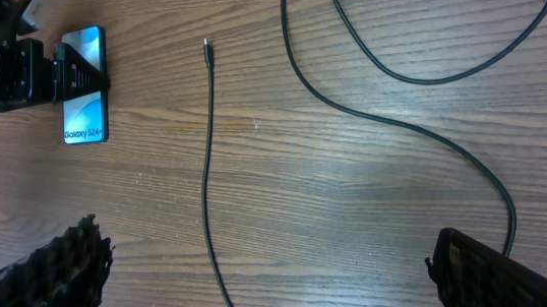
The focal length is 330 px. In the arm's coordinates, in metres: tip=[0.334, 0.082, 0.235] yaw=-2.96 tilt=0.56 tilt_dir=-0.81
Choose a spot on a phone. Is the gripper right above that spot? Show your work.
Phone: at (85, 115)
Going straight down, the gripper lands at: (356, 165)
Offset right in the image ≈ -0.352 m
Offset up in the image ≈ 0.053 m
Image right, in the arm's axes = (cos(yaw), sin(yaw)) = (cos(-2.96), sin(-2.96)) = (-0.984, -0.181)
Image up, in the arm's axes = (-sin(yaw), cos(yaw)) = (0.181, -0.984)
Move = offset right × image right + offset up × image up = -0.352 × (-0.984, -0.181) + 0.053 × (0.181, -0.984) = (0.356, 0.012) m
Target = tip + move = (0.334, 0.082) + (0.356, 0.012) = (0.690, 0.094) m
Distance to move = √(0.356² + 0.012²) = 0.356 m
Lined up (within 0.02 m)? 0.356 ≥ 0.02, so no
